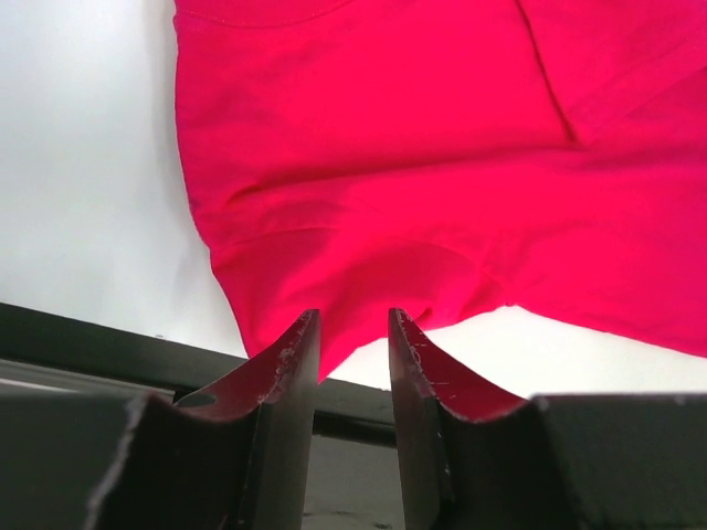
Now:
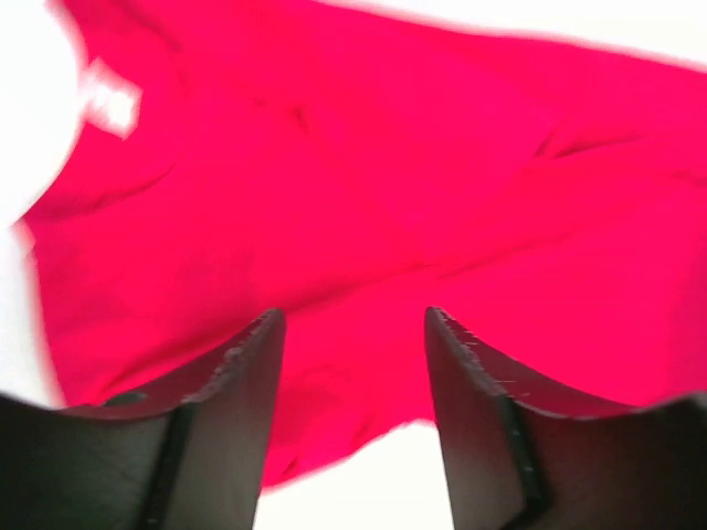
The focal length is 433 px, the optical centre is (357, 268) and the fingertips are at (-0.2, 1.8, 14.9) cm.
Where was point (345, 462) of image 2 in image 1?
[456, 326]
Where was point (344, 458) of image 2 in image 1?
[455, 324]
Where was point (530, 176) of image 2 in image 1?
out of view
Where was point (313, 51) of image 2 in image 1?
out of view
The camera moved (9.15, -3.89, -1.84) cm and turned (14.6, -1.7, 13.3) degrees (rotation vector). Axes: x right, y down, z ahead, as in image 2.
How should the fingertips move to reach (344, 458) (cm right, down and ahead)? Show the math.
Match in image 1: (455, 324)
Lens distortion: small
Corrected for the turn = (455, 324) rotated by (-14.6, 1.7, -13.3) degrees = (499, 414)
Parallax in x = 499 - 344 = 155 px
Pixels from centre = 499 - 357 = 142 px
Depth = (focal length * move right - pixels from centre * move ahead) / parallax = (433 * 9.15 - 142 * (-1.84)) / 155 = (3961.95 - (-261.28)) / 155 = 4223.23 / 155 = 27.2 cm
Right of the camera = (x - centre x) * depth / focal length = (344 - 357) * 27.2 / 433 = -0.8 cm
Down from the camera = (y - centre y) * depth / focal length = (458 - 268) * 27.2 / 433 = 11.9 cm
Offset = (right, down, depth) - fingertips = (-0.8, 11.9, 27.2) - (-0.2, 1.8, 14.9) = (-0.6, 10.1, 12.3) cm
Between the fingers? no
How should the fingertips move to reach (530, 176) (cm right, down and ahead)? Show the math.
Match in image 1: out of view, so can't triangulate
Depth by eye ≈ 33.6 cm
Right of the camera ≈ 13.6 cm
Down from the camera ≈ -7.2 cm
Offset = (right, down, depth) - fingertips = (13.6, -7.2, 33.6) - (-0.2, 1.8, 14.9) = (13.8, -9.0, 18.7) cm
Between the fingers? no
